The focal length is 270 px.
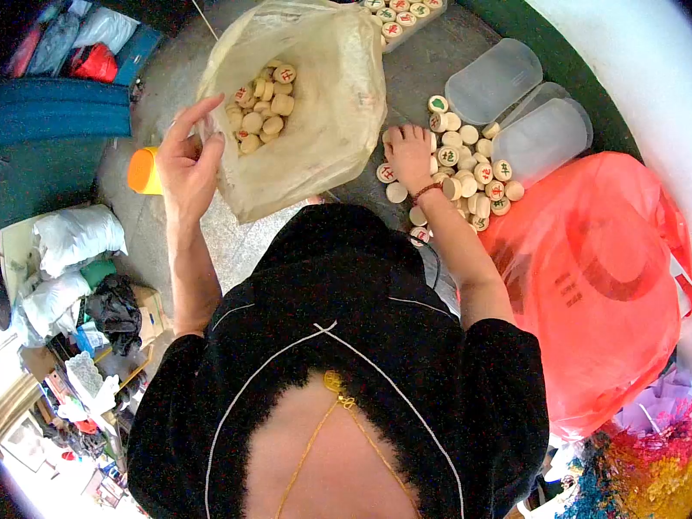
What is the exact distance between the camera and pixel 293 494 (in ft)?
0.347

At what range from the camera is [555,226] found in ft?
1.161

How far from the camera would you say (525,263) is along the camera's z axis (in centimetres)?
39.9

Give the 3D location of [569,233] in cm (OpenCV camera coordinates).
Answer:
(36.8, -4.7, 32.6)

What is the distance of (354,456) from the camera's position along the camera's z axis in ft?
0.410

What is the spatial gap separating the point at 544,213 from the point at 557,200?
0.036m

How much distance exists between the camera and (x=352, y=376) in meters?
0.171

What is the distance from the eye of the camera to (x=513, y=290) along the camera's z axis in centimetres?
40.8

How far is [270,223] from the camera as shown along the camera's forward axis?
4.450 feet

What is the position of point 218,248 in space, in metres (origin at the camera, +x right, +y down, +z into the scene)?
(-0.749, -0.067, 1.443)

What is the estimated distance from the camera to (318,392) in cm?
15.9

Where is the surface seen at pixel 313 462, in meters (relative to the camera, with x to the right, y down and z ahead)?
(-0.021, 0.118, 0.122)

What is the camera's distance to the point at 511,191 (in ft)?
1.456

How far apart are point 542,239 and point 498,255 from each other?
0.309ft
